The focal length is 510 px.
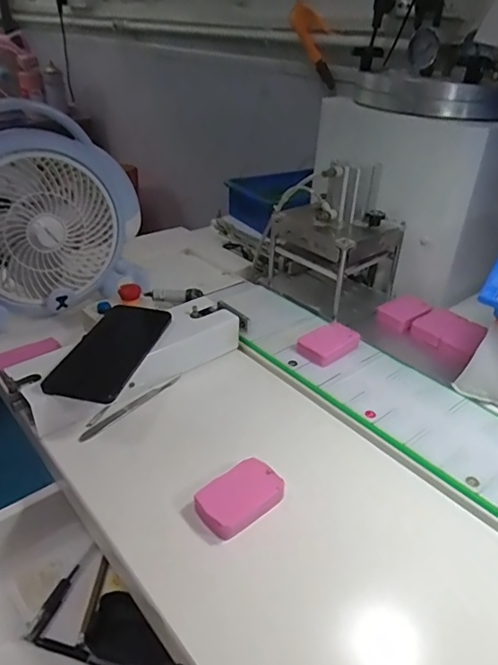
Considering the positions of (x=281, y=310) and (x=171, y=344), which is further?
(x=281, y=310)

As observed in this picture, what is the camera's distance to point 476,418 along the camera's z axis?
1.720 ft

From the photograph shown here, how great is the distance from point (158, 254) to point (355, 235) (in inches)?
15.75

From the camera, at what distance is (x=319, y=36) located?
1.080 meters

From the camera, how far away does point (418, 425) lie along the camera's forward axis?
0.516 m

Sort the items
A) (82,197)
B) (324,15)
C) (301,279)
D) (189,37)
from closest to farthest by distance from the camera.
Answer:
(82,197) → (301,279) → (324,15) → (189,37)

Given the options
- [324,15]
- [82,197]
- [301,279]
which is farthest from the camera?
[324,15]

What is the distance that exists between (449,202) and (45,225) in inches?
21.12

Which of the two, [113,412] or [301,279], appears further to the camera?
[301,279]

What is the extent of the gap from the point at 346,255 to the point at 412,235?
0.144 meters

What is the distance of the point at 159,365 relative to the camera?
563 mm

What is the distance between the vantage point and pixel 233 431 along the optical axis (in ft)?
1.980

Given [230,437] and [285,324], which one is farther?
[285,324]

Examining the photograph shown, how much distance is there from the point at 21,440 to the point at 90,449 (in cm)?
125.6

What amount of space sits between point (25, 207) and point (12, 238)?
0.140 feet

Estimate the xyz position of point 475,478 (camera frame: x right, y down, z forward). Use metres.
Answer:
(0.205, 0.132, 0.459)

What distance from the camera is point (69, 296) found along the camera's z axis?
68.5 cm

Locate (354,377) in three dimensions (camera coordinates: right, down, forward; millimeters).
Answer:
(121, 52, 582)

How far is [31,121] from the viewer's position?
0.625 metres

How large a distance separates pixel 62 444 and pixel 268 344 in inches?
10.47

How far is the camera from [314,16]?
1110 millimetres

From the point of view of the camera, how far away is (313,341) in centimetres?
62.0

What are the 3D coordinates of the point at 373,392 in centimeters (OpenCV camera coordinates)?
(13.9, 6.7, 56.2)
